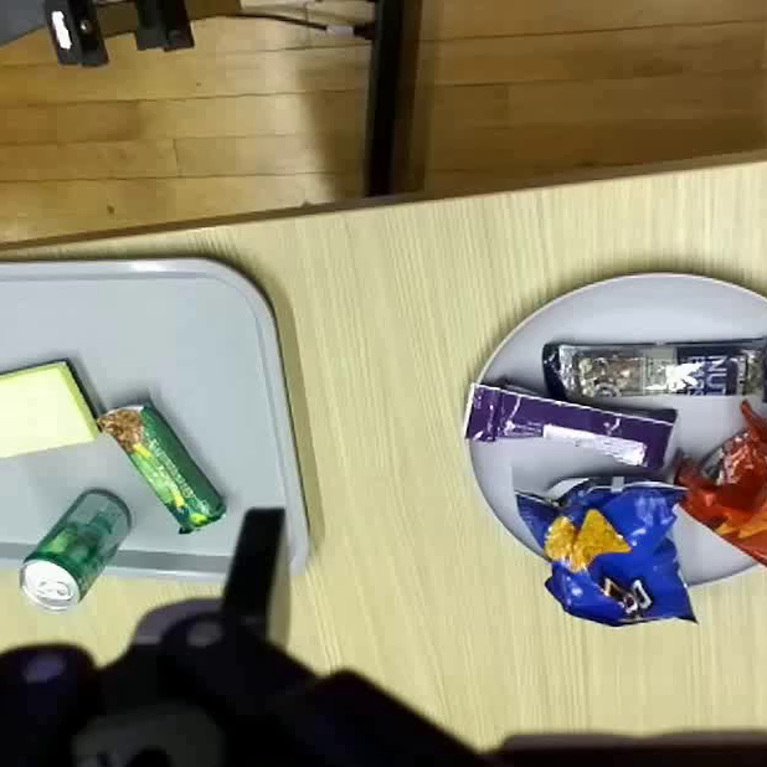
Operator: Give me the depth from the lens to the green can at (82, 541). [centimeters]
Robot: 76.0
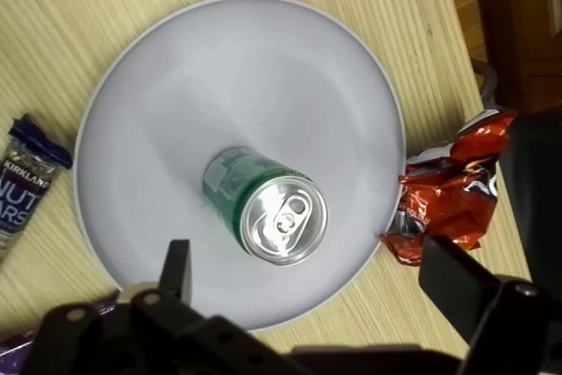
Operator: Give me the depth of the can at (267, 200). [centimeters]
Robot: 24.0
